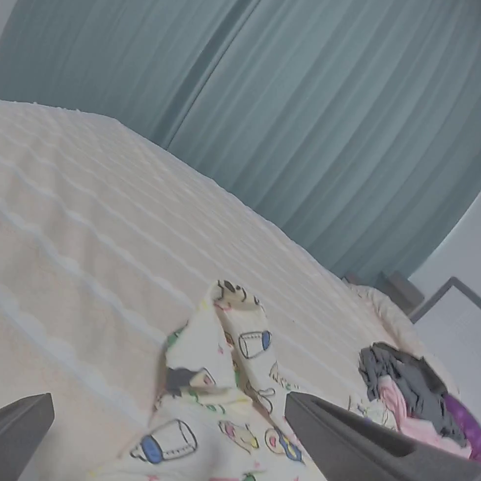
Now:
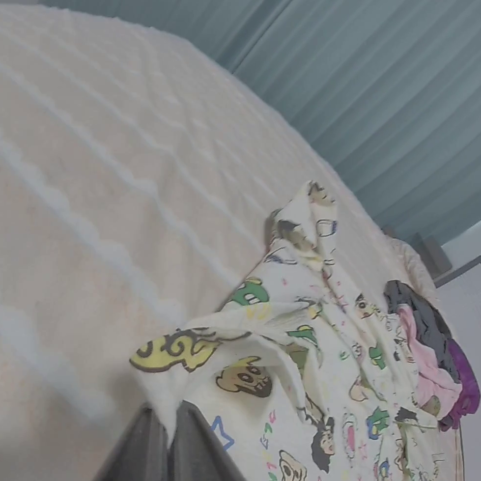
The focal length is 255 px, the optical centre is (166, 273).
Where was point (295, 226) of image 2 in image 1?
[193, 376]
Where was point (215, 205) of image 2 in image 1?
[53, 355]
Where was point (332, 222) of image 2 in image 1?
[261, 334]
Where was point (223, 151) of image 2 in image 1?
[107, 248]
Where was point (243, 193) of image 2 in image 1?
[123, 312]
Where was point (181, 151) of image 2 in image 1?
[19, 269]
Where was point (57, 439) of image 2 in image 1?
out of view
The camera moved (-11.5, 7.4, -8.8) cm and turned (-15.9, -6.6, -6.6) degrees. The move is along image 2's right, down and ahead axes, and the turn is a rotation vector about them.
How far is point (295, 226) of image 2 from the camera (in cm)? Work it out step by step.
Match in image 1: (193, 376)
Lens distortion: too large to triangulate
Depth ≈ 26.7 cm
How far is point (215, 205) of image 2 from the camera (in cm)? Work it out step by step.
Match in image 1: (53, 355)
Lens distortion: too large to triangulate
Depth ≈ 26.9 cm
